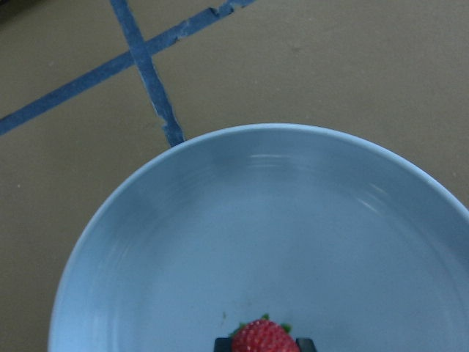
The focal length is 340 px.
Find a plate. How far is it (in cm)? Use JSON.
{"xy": [305, 225], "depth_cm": 16.2}
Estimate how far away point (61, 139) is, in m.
0.197
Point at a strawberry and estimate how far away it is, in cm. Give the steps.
Pixel: (262, 335)
Endpoints: (233, 333), (288, 333)
Span in the image = 288 - 233 = 55 px
Real span ≈ 2.3 cm
Distance from the camera = focal length * real span / span in the image = 340 * 2.3 / 55 = 14.2 cm
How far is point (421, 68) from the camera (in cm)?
16.6
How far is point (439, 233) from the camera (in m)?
0.142
